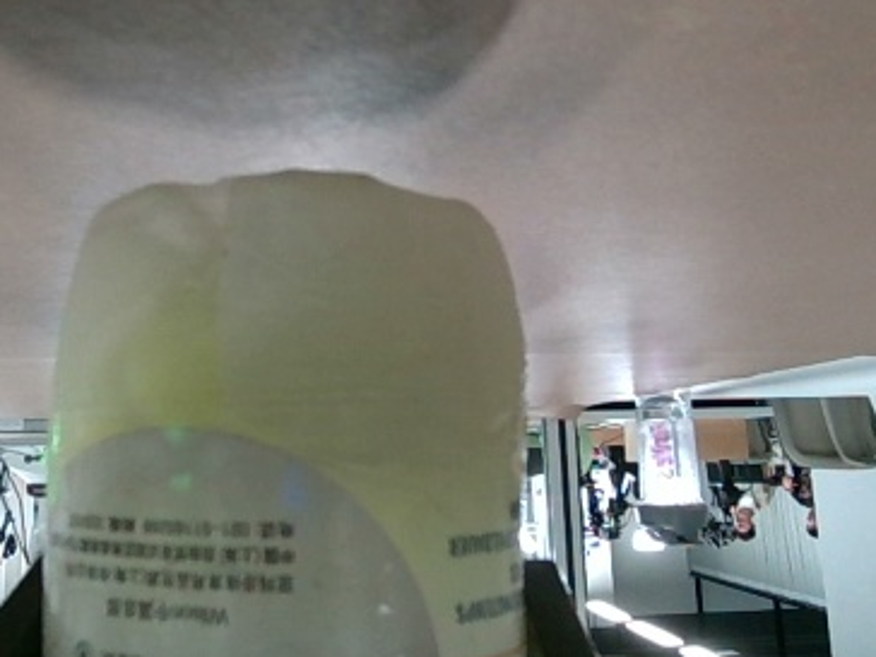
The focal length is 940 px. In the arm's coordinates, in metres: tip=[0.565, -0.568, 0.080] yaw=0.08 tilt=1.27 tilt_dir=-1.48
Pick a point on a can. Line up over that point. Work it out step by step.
Can: at (282, 504)
Spot straight below the gripper: (284, 147)
Gap right in the picture ~ 0.003 m
Gap up in the picture ~ 0.058 m (measured in the arm's xy plane; from this camera angle, the point appears below the landing spot)
Picture right, in the arm's axes = (cos(yaw), sin(yaw)) = (cos(0.08), sin(0.08)) = (0.997, 0.080)
Picture up, in the arm's axes = (-sin(yaw), cos(yaw)) = (-0.080, 0.997)
Move = gap right * picture right + gap up * picture up = 0.003 * (0.997, 0.080) + 0.058 * (-0.080, 0.997) = (-0.002, 0.058) m
Target = tip + move = (0.565, -0.568) + (-0.002, 0.058) = (0.563, -0.510) m
Length of the move = sqrt((-0.002)**2 + 0.058**2) = 0.058 m
Lined up before the move (within 0.02 m)? 0.058 >= 0.02, so no
